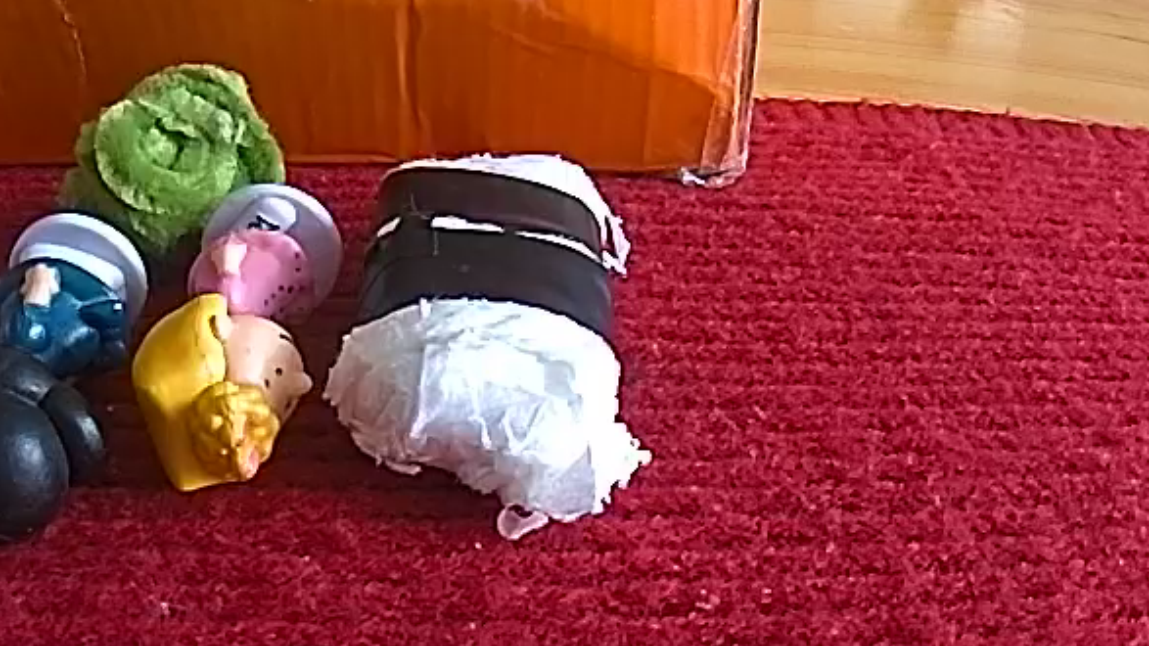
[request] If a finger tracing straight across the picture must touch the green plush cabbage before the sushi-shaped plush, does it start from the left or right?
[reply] left
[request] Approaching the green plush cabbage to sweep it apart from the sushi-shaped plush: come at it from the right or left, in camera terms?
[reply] right
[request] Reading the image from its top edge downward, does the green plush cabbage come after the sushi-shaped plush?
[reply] no
